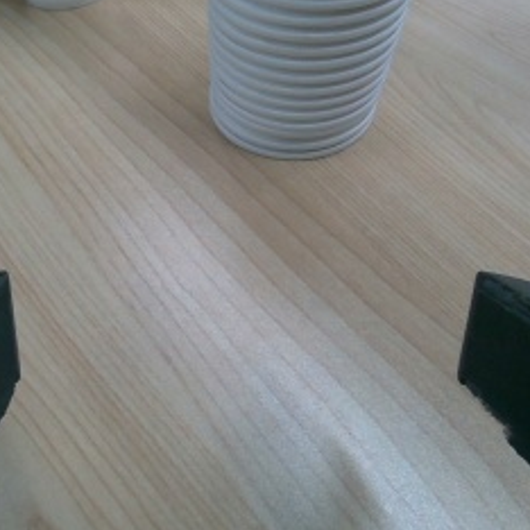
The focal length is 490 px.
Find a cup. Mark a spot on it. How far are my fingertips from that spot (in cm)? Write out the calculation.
Where the fingertips would meet: at (232, 290), depth ≈ 11.2 cm
Cup: at (302, 44), depth ≈ 16.0 cm
Ahead = object depth - fingertip depth = 16.0 - 11.2 = 4.8 cm
Right of the fingertips ≈ 2.7 cm
Down from the fingertips ≈ -7.8 cm
Straight-line distance = √(ahead² + right² + down²) = √(4.8² + 2.7² + (-7.8)²) = 9.5 cm
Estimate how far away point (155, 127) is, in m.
0.218
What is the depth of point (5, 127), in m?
0.225
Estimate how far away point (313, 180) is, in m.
0.196
